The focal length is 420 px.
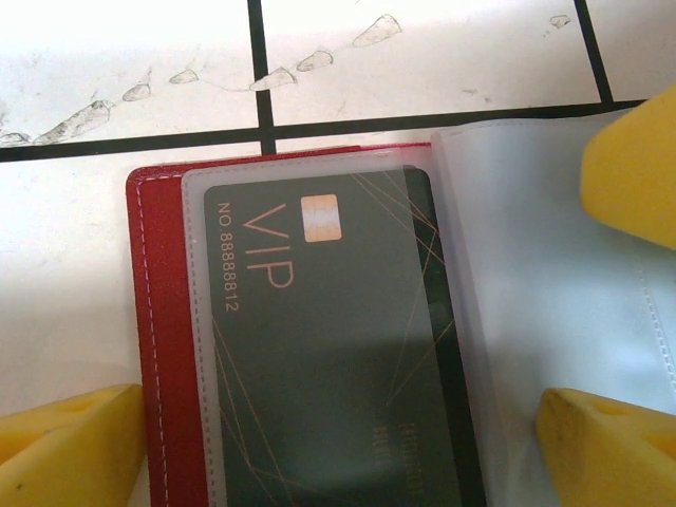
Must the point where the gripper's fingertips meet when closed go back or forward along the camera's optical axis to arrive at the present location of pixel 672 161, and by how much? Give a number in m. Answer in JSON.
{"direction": "back", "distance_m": 0.034}

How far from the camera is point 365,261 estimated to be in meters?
0.099

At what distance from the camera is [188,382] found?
91 mm

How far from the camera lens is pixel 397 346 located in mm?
95

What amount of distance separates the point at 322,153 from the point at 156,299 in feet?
0.177

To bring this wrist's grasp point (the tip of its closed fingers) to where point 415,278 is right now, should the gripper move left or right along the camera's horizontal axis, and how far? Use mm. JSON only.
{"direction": "right", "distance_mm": 17}

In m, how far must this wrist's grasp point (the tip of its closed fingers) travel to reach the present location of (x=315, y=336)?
0.017

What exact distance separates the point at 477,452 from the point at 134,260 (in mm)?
89

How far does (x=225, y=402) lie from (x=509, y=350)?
6.5cm

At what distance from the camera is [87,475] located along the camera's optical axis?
0.074m

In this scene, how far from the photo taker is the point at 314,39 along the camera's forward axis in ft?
0.387

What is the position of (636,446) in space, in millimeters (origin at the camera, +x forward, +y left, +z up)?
(66, -48, -30)

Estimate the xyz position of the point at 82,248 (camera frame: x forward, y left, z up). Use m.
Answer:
(0.101, 0.062, 0.002)

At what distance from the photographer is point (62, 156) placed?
0.106 metres

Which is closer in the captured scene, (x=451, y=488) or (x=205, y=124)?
(x=451, y=488)

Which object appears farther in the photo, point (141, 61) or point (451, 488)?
point (141, 61)

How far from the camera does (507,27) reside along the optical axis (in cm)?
12.4

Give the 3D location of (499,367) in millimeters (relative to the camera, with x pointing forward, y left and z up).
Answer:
(95, -37, -25)

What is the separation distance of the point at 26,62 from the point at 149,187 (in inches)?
2.04

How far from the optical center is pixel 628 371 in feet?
0.330

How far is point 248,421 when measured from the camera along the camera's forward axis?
90mm

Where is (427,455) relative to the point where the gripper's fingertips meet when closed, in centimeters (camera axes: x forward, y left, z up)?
(-0.3, -1.9, -1.0)

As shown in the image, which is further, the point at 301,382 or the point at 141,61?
the point at 141,61

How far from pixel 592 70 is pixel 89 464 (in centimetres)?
16.0

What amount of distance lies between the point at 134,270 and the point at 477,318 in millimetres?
81
